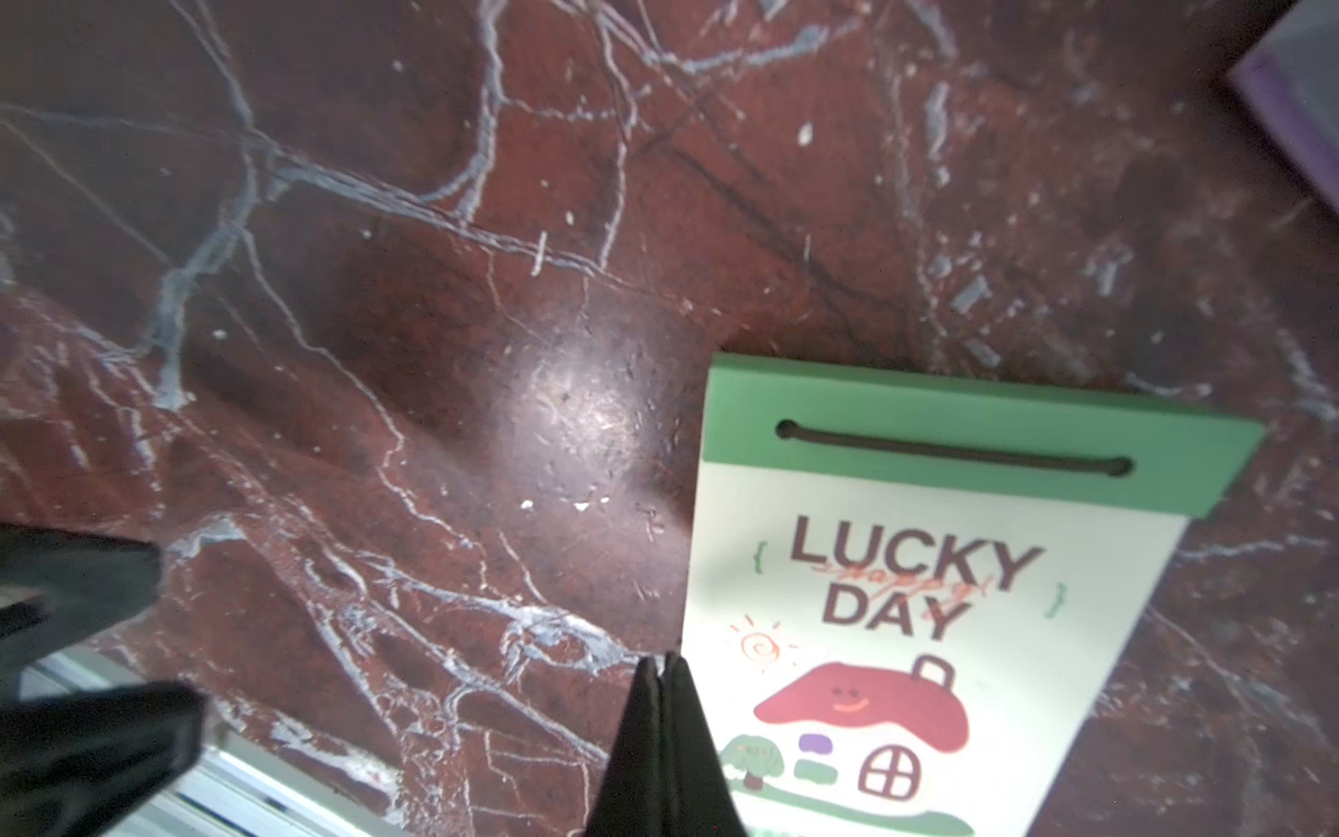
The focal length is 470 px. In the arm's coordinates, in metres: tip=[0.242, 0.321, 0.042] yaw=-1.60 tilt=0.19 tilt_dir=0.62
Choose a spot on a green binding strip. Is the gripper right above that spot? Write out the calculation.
Green binding strip: at (1188, 446)
Spot straight below the gripper: (676, 572)
Gap right in the image ≈ 0.092 m
Gap up in the image ≈ 0.047 m
Image right, in the arm's axes = (cos(yaw), sin(yaw)) = (cos(-1.60), sin(-1.60)) = (-0.029, -1.000)
Image up, in the arm's axes = (-sin(yaw), cos(yaw)) = (1.000, -0.029)
Move = gap right × image right + gap up × image up = 0.092 × (-0.029, -1.000) + 0.047 × (1.000, -0.029) = (0.044, -0.093) m
New position = tip + move = (0.242, 0.321) + (0.044, -0.093) = (0.286, 0.228) m
Length of the move = √(0.044² + (-0.093)²) = 0.103 m
Lined up (within 0.02 m)? 0.103 ≥ 0.02, so no
